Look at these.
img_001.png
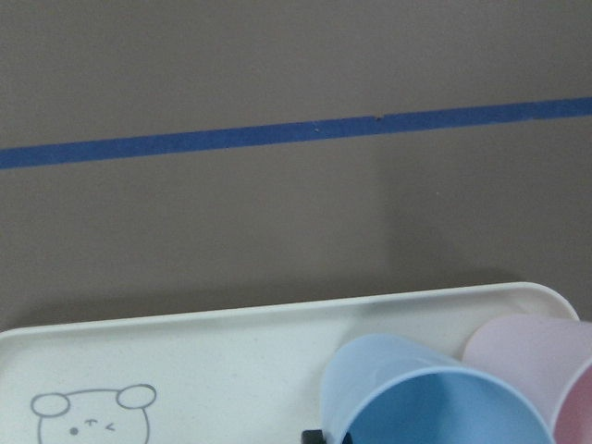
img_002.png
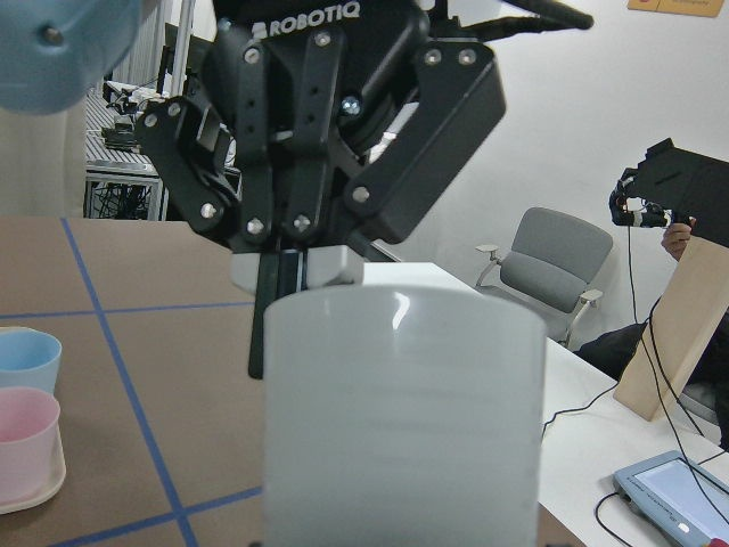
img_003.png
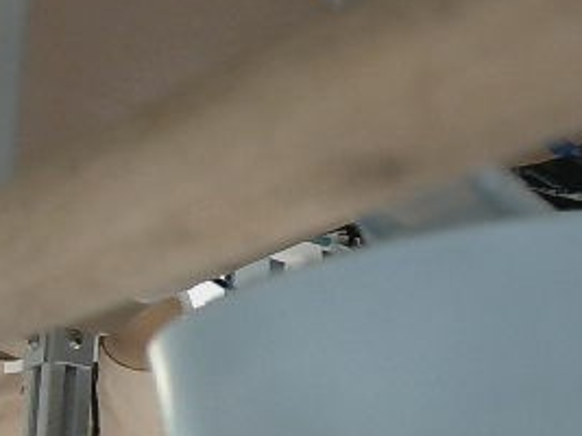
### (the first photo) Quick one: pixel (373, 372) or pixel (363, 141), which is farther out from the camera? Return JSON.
{"value": "pixel (363, 141)"}

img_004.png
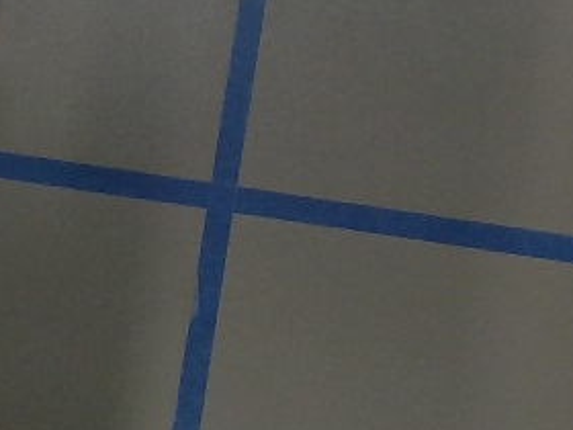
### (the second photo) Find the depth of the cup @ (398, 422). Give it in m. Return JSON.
{"value_m": 0.112}

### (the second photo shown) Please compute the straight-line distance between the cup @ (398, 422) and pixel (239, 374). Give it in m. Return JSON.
{"value_m": 0.664}

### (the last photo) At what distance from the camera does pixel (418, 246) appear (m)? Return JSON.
{"value_m": 0.353}

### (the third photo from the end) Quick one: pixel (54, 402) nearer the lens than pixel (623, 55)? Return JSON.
{"value": true}

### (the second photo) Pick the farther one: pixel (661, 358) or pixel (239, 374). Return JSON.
{"value": "pixel (661, 358)"}

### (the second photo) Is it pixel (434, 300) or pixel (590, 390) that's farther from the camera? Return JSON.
{"value": "pixel (590, 390)"}

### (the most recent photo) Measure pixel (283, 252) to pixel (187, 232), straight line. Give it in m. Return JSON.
{"value_m": 0.036}

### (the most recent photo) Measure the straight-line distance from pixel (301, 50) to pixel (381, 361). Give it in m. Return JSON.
{"value_m": 0.118}

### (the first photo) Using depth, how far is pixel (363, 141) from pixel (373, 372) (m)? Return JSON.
{"value_m": 0.114}

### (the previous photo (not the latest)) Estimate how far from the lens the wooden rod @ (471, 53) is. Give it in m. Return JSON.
{"value_m": 0.056}

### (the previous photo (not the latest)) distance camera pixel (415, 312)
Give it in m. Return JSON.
{"value_m": 0.096}

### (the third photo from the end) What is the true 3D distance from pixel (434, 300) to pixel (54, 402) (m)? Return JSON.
{"value_m": 0.488}

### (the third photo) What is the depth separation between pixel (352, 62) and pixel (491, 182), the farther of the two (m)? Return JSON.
{"value_m": 0.072}

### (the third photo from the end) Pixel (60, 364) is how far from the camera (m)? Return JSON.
{"value_m": 0.665}

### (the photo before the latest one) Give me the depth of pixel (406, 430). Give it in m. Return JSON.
{"value_m": 0.095}

